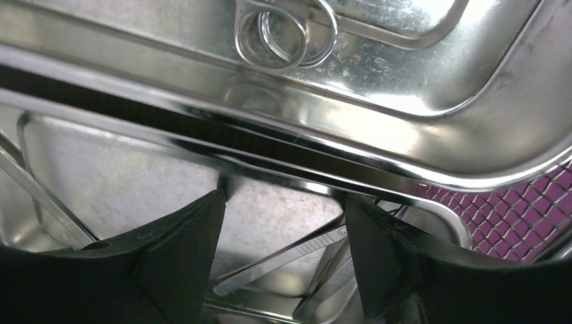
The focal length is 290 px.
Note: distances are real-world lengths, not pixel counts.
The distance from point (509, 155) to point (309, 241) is 11 centimeters.
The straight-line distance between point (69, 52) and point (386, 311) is 16 centimeters.
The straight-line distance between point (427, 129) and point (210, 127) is 10 centimeters.
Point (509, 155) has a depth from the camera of 14 centimeters.
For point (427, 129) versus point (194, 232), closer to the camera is point (194, 232).
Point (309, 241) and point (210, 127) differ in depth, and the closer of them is point (210, 127).
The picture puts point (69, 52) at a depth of 12 centimeters.
